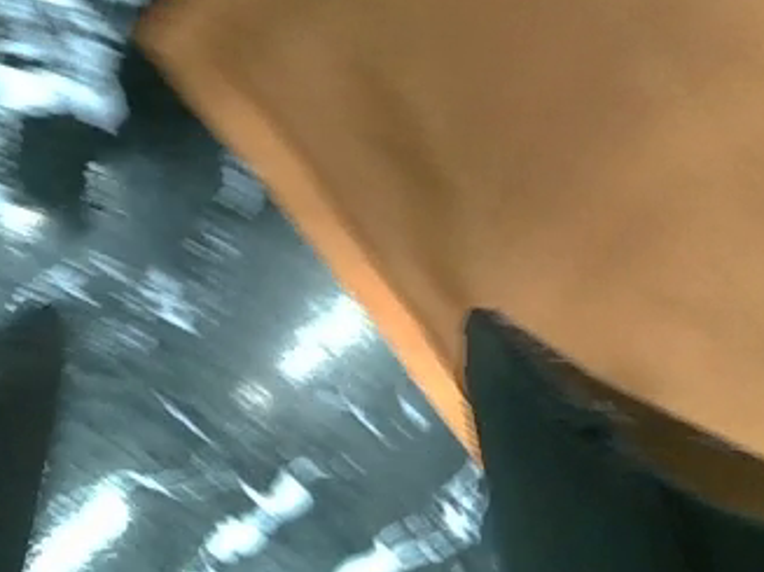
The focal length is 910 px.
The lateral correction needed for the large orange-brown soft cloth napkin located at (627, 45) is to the right.
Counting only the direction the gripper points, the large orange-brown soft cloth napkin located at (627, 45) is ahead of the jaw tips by 0.044 meters.
